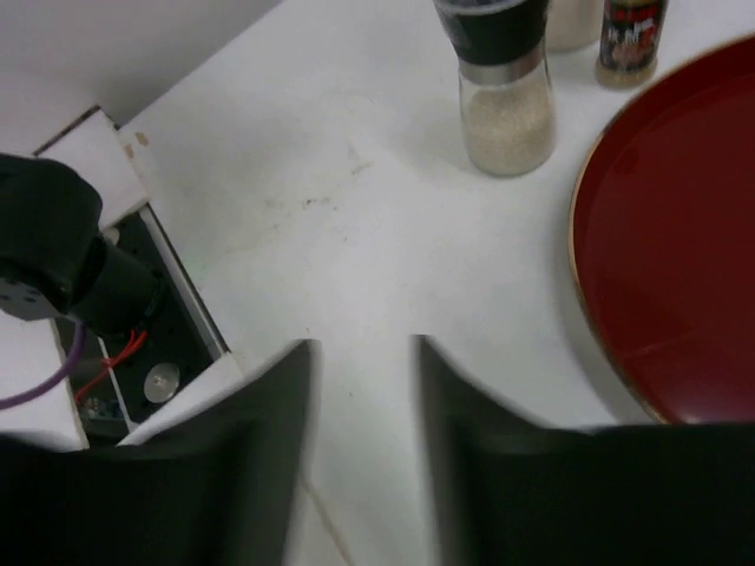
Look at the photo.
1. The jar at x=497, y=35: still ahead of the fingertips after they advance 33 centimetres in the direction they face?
no
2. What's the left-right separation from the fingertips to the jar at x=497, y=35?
Close to 6.6 centimetres right.
